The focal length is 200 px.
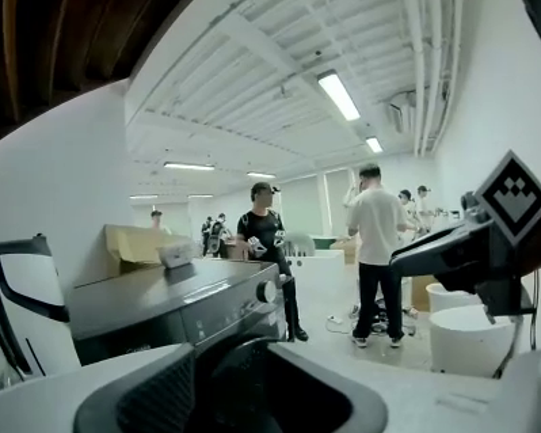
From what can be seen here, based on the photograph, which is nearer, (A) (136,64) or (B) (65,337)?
(B) (65,337)

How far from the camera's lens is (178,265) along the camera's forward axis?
0.77m

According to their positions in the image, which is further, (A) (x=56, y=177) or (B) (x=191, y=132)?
(B) (x=191, y=132)

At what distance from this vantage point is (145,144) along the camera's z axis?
3182 millimetres

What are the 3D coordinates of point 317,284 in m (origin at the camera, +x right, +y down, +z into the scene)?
(0.802, 1.094, 3.266)

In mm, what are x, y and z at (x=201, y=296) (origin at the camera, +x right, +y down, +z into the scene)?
(-151, 178, 414)

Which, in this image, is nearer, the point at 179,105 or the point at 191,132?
the point at 179,105

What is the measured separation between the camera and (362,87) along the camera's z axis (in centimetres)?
248.4

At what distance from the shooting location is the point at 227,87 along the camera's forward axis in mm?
2298

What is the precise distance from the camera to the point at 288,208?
601.5 centimetres

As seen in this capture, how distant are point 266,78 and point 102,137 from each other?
1.87 m

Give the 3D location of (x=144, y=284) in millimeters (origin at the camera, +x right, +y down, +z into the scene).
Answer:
(-386, 205, 532)

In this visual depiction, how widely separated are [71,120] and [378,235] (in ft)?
8.62

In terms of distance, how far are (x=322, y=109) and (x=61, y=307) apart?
3.80m

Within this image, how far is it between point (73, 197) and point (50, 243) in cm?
38.4

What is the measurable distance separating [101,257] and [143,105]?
64.74 inches

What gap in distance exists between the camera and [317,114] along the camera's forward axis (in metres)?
3.35

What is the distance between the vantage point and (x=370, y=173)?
1.78 meters

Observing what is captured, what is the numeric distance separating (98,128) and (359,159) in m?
5.40

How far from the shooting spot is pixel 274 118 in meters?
3.37

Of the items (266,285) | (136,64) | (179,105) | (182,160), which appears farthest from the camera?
(182,160)

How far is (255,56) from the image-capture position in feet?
6.02

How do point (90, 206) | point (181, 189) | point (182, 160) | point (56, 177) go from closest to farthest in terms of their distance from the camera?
point (56, 177) < point (90, 206) < point (182, 160) < point (181, 189)
